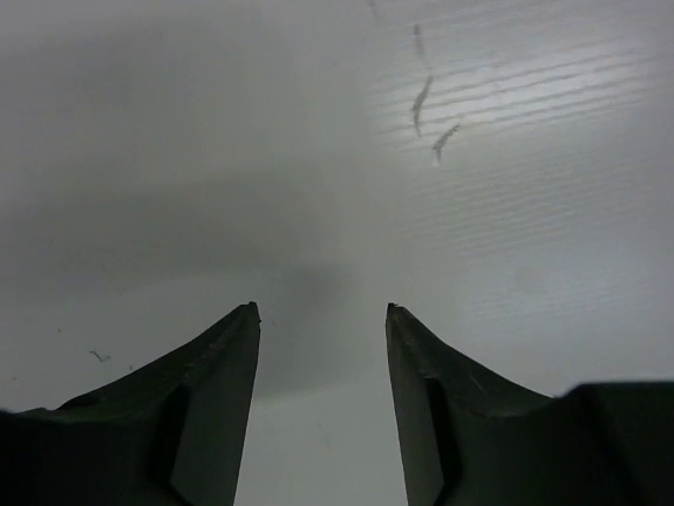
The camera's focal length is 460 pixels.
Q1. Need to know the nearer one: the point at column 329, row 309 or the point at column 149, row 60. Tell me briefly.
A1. Closer: the point at column 149, row 60

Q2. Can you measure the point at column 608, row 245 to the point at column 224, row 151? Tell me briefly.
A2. That's roughly 160 millimeters.

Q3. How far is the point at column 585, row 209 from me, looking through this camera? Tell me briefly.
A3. I'd say 184 millimeters.

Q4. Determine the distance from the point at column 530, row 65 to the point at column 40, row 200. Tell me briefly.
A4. That's roughly 191 millimeters.

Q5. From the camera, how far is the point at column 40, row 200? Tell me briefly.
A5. About 176 millimeters.

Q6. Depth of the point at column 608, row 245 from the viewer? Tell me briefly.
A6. Estimated at 189 millimeters.

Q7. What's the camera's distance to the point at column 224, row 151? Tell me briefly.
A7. 173 millimeters from the camera.

